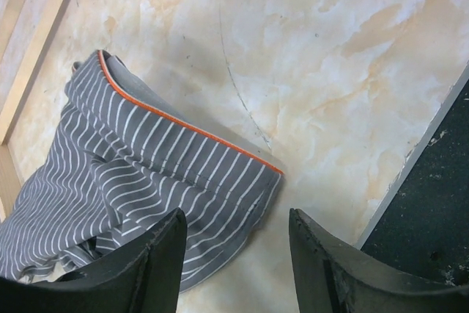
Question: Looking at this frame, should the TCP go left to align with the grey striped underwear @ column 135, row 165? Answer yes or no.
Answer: Yes.

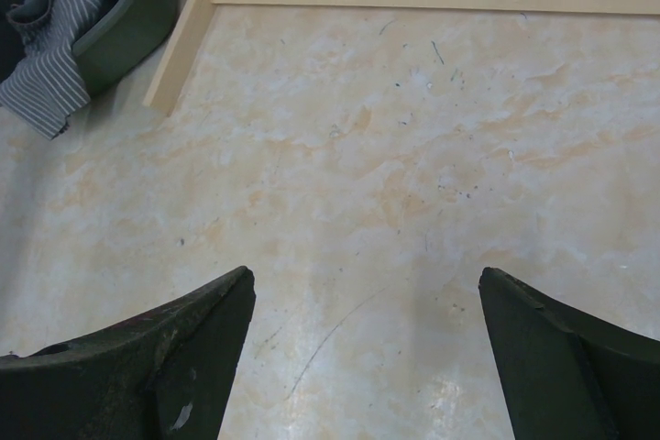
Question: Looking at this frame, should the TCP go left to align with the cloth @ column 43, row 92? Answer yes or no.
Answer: Yes.

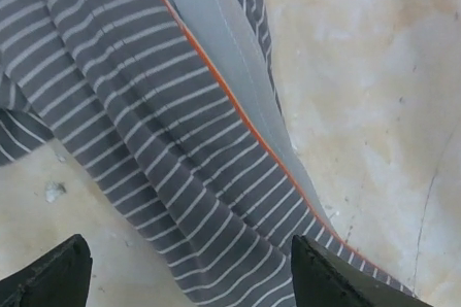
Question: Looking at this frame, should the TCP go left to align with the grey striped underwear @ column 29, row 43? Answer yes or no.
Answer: Yes.

